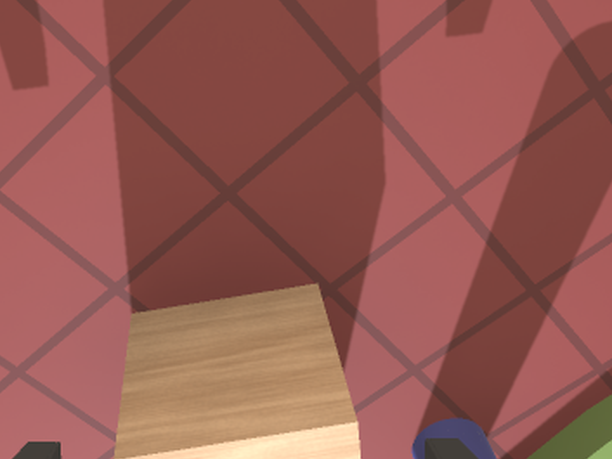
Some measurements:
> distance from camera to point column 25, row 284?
Around 15.2 cm
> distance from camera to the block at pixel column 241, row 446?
Around 12.4 cm
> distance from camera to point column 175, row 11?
Around 12.8 cm
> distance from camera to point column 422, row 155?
Around 15.1 cm
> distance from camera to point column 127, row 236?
Around 15.0 cm
